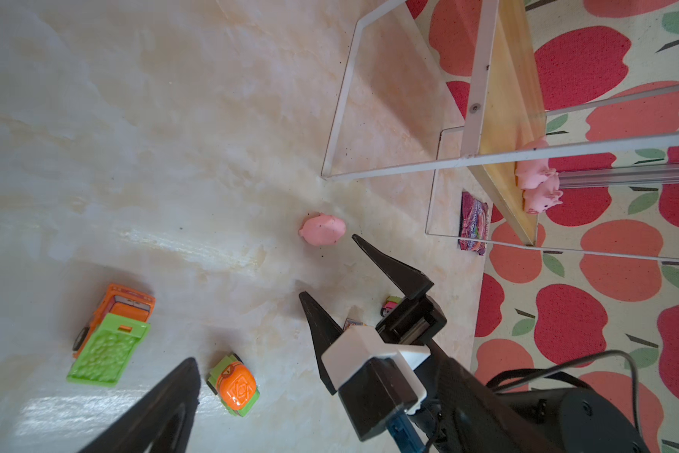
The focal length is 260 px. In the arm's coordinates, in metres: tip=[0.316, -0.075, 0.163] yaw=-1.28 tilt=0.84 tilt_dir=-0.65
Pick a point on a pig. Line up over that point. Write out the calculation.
Pig: at (542, 197)
Spot straight below the gripper: (189, 289)
Gap right in the image ≈ 0.325 m
Gap up in the image ≈ 0.075 m
Image right, in the arm's axes = (cos(yaw), sin(yaw)) = (cos(-1.28), sin(-1.28)) = (0.287, -0.958)
Image up, in the arm's axes = (-sin(yaw), cos(yaw)) = (0.958, 0.287)
Move = gap right × image right + gap up × image up = 0.325 × (0.287, -0.958) + 0.075 × (0.958, 0.287) = (0.165, -0.290) m
Target = tip + move = (0.316, -0.075) + (0.165, -0.290) = (0.481, -0.365) m
Length of the move = √(0.165² + (-0.290)²) = 0.334 m
Lined up already (within 0.02 m)? 0.334 ≥ 0.02, so no
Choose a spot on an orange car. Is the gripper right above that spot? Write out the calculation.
Orange car: at (124, 302)
Spot straight below the gripper: (189, 289)
Gap right in the image ≈ -0.043 m
Gap up in the image ≈ 0.005 m, after correcting for the viewing angle (in raw pixels, the point is below the landing spot)
Image right, in the arm's axes = (cos(yaw), sin(yaw)) = (cos(-1.28), sin(-1.28)) = (0.287, -0.958)
Image up, in the arm's axes = (-sin(yaw), cos(yaw)) = (0.958, 0.287)
Move = gap right × image right + gap up × image up = -0.043 × (0.287, -0.958) + 0.005 × (0.958, 0.287) = (-0.008, 0.043) m
Target = tip + move = (0.316, -0.075) + (-0.008, 0.043) = (0.308, -0.032) m
Length of the move = √((-0.008)² + 0.043²) = 0.044 m
Lined up (within 0.02 m)? 0.044 ≥ 0.02, so no
